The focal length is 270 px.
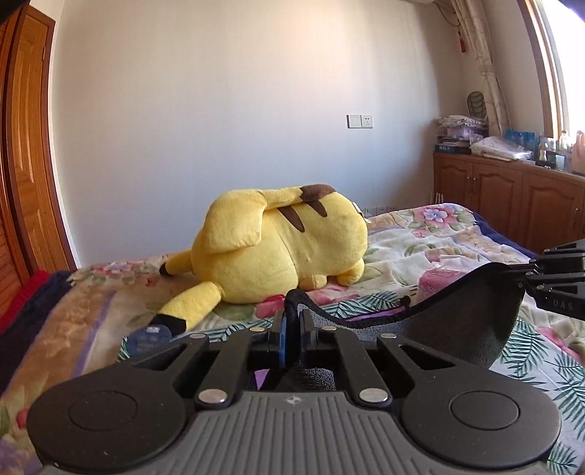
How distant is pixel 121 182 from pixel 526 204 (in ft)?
7.322

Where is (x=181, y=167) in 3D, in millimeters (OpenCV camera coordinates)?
(-639, -482, 1384)

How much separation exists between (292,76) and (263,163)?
0.557 metres

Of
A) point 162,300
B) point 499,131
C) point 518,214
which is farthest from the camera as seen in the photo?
point 499,131

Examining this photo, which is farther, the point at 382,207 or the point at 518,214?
the point at 382,207

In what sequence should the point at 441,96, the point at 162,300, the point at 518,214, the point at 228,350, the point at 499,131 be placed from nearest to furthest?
the point at 228,350
the point at 162,300
the point at 518,214
the point at 499,131
the point at 441,96

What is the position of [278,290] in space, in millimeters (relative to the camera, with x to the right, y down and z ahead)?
(-34, 75, 544)

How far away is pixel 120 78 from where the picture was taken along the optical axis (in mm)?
1079

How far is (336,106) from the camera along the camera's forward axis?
144.6 cm

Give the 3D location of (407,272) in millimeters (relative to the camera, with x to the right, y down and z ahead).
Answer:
(270, 45, 614)

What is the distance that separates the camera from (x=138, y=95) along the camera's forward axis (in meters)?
1.158

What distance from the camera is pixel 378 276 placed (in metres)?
0.615

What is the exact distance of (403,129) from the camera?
1.571 meters

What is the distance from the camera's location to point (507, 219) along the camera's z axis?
1.163m

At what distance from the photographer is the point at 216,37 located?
114.0 centimetres

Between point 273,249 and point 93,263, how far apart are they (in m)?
1.566

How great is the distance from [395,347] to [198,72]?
1.631 meters

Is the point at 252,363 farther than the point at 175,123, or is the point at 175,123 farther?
the point at 175,123

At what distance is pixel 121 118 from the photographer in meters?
1.179

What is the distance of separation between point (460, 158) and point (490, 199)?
346 mm

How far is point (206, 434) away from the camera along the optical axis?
0.045m

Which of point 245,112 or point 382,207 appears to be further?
point 382,207

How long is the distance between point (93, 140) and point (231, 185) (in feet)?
3.047
